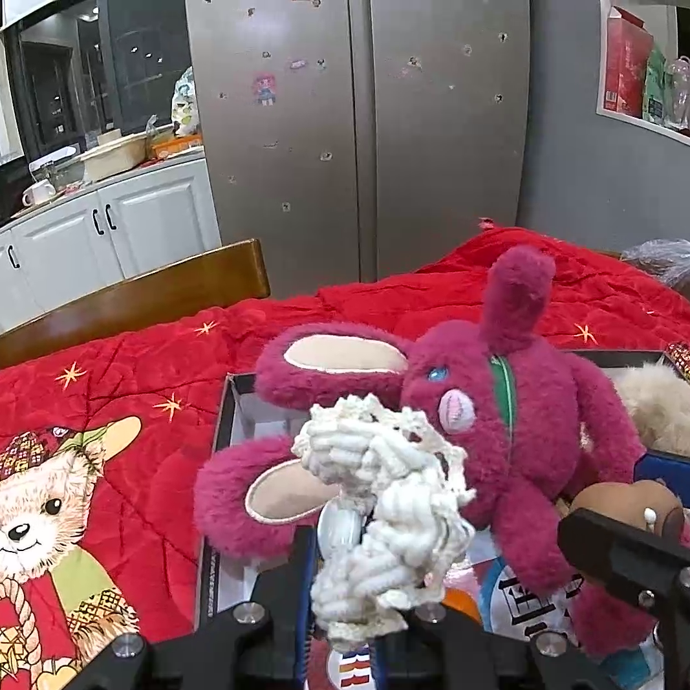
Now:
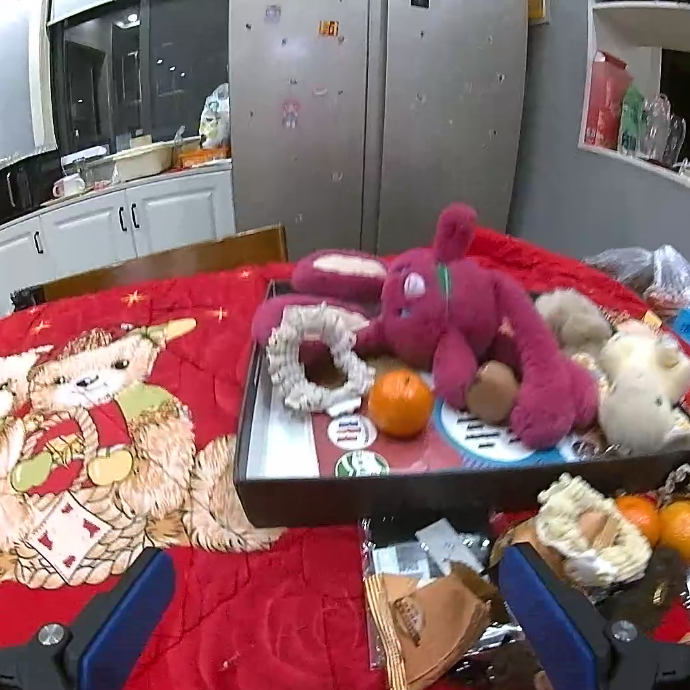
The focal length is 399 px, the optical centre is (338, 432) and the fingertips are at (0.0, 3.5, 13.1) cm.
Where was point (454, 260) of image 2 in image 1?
[518, 350]
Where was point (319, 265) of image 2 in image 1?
[297, 357]
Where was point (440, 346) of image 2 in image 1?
[499, 510]
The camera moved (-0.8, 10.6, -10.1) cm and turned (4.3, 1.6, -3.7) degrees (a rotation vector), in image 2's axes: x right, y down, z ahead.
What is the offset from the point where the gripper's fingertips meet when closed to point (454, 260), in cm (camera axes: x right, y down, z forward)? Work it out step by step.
In image 1: (518, 350)
Lens distortion: too large to triangulate
Estimated depth ≈ 26.2 cm
Right of the camera ≈ 8.4 cm
Down from the camera ≈ -12.5 cm
From the fingertips = (right, down, depth) - fingertips = (8.4, -12.5, 26.2) - (0.0, 3.5, 13.1) = (8.4, -16.0, 13.1) cm
Would closing now pinch that exact spot? no
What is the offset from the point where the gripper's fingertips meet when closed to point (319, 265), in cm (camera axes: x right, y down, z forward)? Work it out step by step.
In image 1: (297, 357)
Lens distortion: too large to triangulate
Estimated depth ≈ 29.0 cm
Right of the camera ≈ -1.5 cm
Down from the camera ≈ -13.0 cm
From the fingertips = (right, down, depth) - fingertips = (-1.5, -13.0, 29.0) - (0.0, 3.5, 13.1) = (-1.5, -16.5, 15.9) cm
Would closing now pinch that exact spot? no
